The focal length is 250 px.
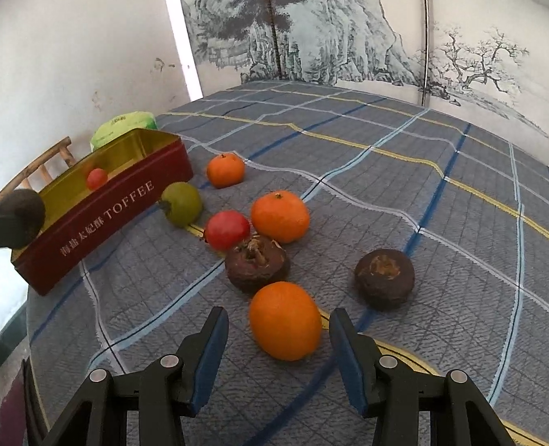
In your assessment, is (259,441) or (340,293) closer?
(259,441)

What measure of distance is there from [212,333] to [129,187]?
0.640 ft

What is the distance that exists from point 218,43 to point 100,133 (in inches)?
29.62

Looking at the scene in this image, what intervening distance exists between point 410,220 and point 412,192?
1.68 inches

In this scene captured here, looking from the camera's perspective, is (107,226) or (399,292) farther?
(107,226)

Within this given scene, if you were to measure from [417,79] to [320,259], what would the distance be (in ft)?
2.180

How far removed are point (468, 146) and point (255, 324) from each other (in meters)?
0.412

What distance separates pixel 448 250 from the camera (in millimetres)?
158

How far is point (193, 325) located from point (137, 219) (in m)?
0.153

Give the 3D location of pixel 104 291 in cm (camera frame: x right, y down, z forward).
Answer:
(-13.7, 5.2, 16.2)

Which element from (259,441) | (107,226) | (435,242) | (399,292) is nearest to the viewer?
(259,441)

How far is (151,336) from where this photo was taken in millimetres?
132

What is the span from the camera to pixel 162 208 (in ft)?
0.665

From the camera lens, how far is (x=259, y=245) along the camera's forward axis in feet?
0.493

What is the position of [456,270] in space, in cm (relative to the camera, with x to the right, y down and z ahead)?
(13.1, 3.1, 14.4)

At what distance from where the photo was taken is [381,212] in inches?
7.77

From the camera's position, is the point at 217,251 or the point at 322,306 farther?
the point at 217,251

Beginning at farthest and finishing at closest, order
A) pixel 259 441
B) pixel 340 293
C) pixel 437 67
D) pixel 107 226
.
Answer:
pixel 437 67
pixel 107 226
pixel 340 293
pixel 259 441

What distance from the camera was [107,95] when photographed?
82.7cm

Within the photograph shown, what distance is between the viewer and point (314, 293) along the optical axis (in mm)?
147

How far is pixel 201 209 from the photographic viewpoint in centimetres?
22.1

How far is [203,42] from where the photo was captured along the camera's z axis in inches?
34.33

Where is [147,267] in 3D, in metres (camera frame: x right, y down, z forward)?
(-0.100, 0.033, 0.178)
